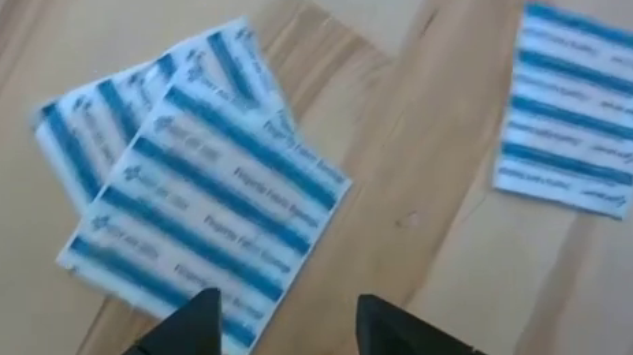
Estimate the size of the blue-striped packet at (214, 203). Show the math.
Actual size ≈ 6.4 cm
Endpoints: (150, 311), (266, 118)
Size in pixels = √((266 - 150)² + (311 - 118)²) = 225 px
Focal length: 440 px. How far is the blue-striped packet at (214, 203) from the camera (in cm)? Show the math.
Depth = focal length · actual size / size in pixels = 440 · 6.4 / 225 = 12.5 cm
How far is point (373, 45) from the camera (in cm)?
13.5
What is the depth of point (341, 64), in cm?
13.3
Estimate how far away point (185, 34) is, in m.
0.122
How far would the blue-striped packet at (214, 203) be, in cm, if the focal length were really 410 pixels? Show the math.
Depth = focal length · actual size / size in pixels = 410 · 6.4 / 225 = 11.7 cm
